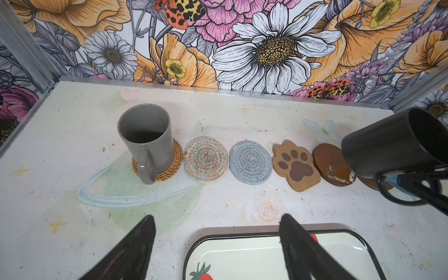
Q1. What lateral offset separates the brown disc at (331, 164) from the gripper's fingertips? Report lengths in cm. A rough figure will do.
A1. Right 29 cm

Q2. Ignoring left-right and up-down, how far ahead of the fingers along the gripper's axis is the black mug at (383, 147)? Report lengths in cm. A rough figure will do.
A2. 13 cm

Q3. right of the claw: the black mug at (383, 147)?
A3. Yes

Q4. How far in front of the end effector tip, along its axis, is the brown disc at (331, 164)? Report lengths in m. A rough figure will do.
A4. 0.26 m

